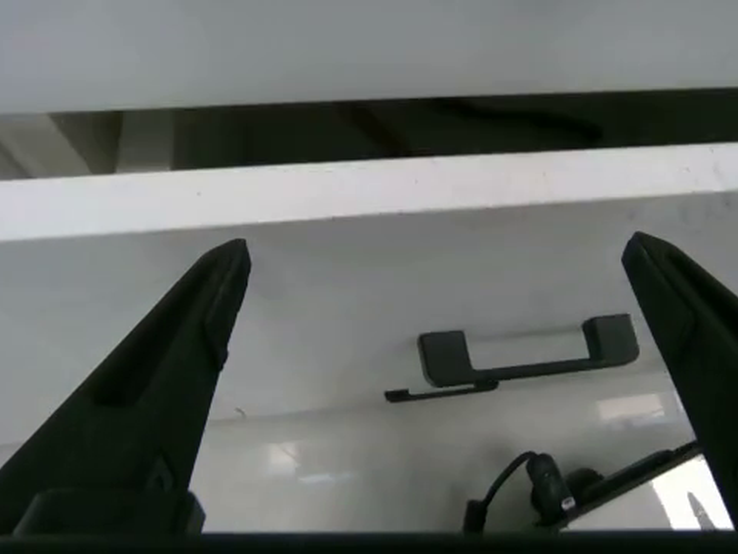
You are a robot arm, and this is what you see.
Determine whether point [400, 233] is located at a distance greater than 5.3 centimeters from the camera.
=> yes
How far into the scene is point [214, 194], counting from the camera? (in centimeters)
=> 12.4 centimeters
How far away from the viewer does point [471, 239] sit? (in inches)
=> 5.4 inches
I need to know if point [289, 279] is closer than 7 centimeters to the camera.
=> no
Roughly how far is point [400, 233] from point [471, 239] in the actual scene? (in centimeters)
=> 2.1 centimeters
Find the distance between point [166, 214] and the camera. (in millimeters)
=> 122 millimeters
